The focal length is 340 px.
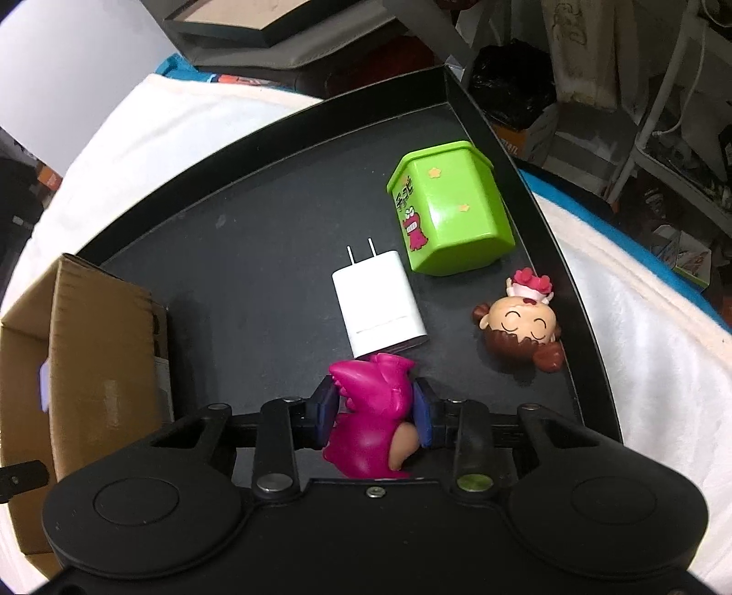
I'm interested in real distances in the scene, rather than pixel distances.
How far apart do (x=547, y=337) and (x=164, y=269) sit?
257 millimetres

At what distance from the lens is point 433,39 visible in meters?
0.356

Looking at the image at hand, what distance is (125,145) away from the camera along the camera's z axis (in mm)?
340

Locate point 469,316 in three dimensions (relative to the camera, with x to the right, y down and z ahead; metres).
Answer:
(0.046, 0.007, 0.165)

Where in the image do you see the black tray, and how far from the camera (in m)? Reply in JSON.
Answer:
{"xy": [256, 228], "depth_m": 0.212}

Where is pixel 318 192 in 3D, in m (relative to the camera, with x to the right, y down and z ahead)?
(-0.036, -0.070, 0.207)

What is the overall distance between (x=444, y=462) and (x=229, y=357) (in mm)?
136

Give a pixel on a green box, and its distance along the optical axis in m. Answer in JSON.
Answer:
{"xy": [451, 211], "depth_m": 0.135}

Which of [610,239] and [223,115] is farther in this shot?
[223,115]

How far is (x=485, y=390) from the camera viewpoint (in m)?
0.153

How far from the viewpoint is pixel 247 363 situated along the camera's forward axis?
0.187m

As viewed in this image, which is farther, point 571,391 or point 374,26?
point 374,26

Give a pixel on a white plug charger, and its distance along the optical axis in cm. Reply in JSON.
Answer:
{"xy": [377, 304], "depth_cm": 15.8}

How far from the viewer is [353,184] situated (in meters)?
0.202

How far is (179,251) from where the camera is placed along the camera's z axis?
0.746ft

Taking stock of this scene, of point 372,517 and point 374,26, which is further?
point 374,26

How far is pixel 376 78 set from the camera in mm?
457

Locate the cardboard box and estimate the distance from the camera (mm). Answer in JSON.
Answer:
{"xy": [92, 330], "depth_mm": 134}

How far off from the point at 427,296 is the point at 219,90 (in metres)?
0.325

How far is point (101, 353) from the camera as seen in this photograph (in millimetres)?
137

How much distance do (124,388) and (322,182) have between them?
17.3 centimetres
